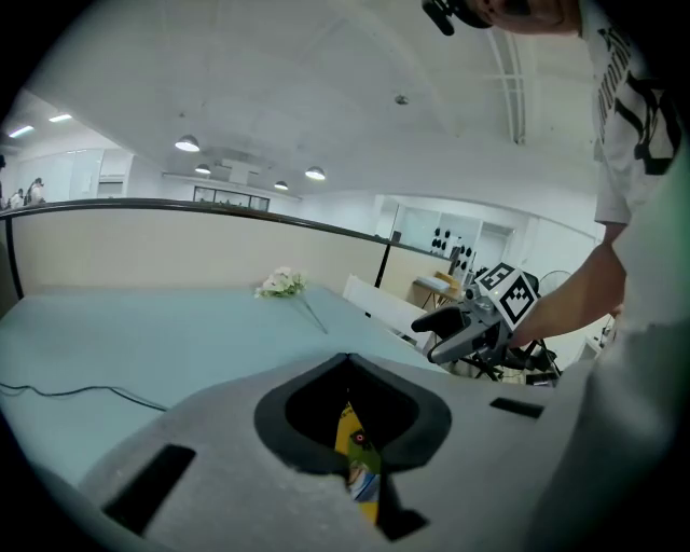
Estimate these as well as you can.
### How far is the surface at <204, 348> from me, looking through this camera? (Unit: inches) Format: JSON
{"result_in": 9.4}

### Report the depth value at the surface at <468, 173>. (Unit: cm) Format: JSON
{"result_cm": 225.4}

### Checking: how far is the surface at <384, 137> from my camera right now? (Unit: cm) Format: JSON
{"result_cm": 315.0}

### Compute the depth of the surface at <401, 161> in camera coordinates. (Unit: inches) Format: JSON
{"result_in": 123.9}

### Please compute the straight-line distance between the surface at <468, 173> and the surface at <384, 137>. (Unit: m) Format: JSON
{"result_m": 2.139}

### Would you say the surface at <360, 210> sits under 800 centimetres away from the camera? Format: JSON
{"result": true}

